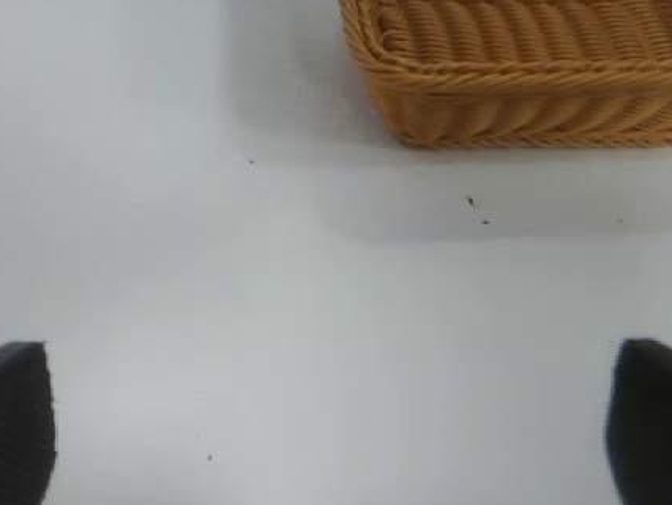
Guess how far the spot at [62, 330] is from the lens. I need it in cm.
34.3 centimetres.
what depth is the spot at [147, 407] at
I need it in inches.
12.8 inches.
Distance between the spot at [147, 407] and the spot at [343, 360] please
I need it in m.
0.081 metres.
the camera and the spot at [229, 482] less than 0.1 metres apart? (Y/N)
N.
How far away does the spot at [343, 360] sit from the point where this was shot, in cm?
34.1 centimetres.
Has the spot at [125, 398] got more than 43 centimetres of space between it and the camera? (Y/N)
N.
